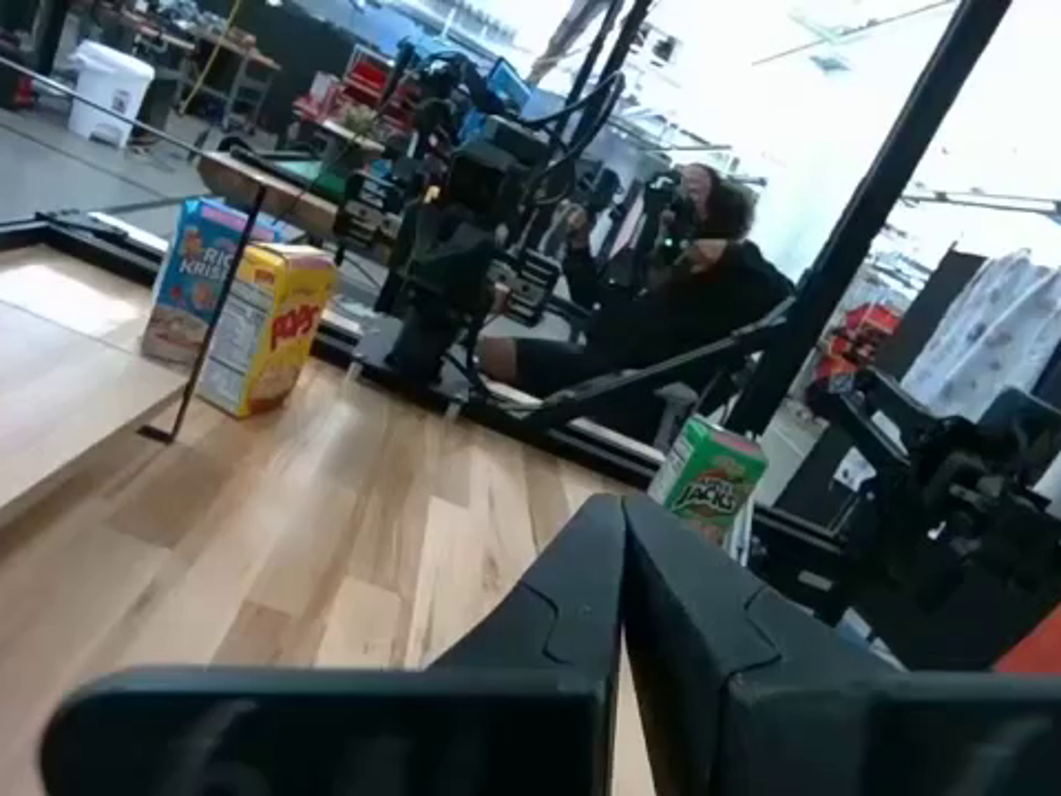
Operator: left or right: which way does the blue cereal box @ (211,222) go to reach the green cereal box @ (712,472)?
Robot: right
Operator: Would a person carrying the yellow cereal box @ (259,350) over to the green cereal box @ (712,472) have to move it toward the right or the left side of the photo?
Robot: right
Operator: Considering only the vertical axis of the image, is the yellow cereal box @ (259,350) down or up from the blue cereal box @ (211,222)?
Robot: down
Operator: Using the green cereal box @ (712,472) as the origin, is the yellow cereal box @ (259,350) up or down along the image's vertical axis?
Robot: up
